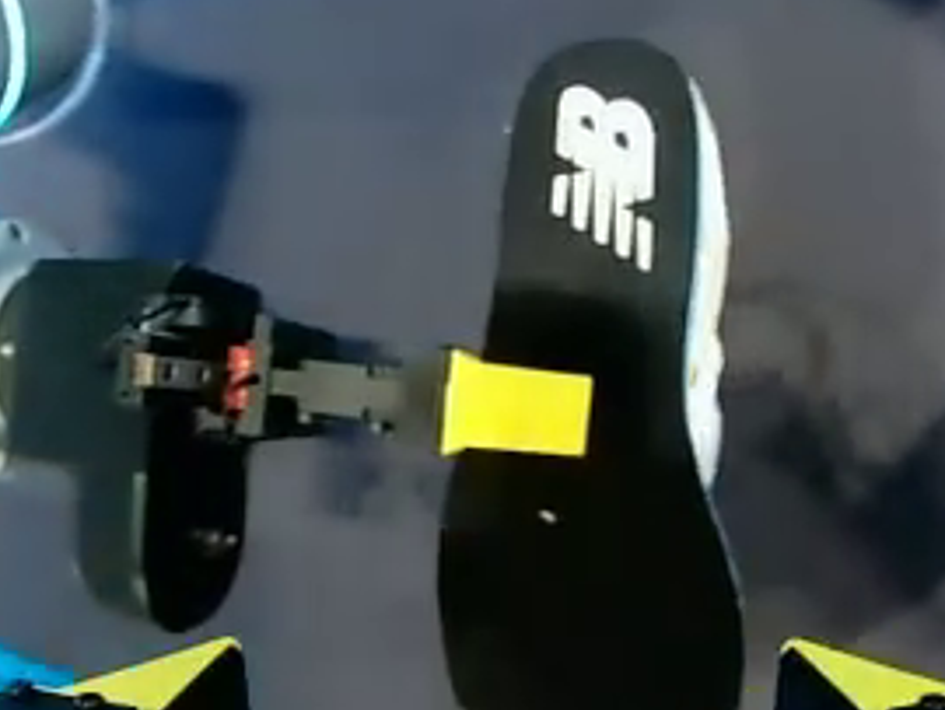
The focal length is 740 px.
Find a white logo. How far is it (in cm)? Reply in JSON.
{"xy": [603, 138], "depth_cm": 21.3}
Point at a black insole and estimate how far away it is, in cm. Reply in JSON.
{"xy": [586, 599], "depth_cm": 20.0}
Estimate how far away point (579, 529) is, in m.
0.200
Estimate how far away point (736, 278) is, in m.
0.438
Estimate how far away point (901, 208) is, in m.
0.426
